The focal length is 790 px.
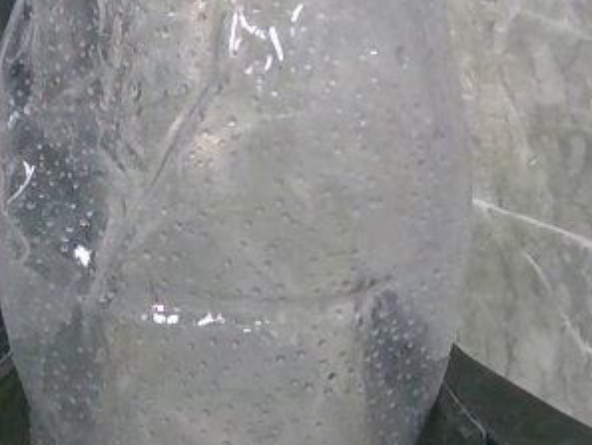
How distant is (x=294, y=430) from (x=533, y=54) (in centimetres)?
27.3

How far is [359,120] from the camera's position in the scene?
70mm

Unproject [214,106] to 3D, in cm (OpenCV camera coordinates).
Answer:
(-0.7, -1.0, 6.7)

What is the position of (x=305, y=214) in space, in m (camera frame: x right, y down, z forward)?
(0.001, -0.001, 0.069)

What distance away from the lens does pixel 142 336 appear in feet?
0.234

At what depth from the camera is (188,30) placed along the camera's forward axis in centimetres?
6.8

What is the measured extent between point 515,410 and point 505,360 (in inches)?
8.81

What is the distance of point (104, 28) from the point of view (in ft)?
0.232

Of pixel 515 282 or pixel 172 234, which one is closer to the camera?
pixel 172 234

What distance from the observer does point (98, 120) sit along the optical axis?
0.070 metres

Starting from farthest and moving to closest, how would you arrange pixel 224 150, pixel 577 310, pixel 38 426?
1. pixel 577 310
2. pixel 38 426
3. pixel 224 150

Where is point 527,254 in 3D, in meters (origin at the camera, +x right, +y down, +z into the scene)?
(0.089, 0.012, 0.307)

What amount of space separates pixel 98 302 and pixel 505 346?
25.5cm

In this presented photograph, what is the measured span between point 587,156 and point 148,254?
27.2 centimetres

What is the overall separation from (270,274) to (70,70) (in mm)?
27

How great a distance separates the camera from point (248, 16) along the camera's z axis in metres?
0.068

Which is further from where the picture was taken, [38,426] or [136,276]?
[38,426]

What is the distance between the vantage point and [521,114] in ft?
1.027

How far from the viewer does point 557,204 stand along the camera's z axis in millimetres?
308

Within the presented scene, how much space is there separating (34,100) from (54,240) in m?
0.014

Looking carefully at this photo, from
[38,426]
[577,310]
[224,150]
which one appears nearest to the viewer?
[224,150]

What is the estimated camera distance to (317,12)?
0.227 feet

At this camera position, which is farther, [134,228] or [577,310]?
[577,310]
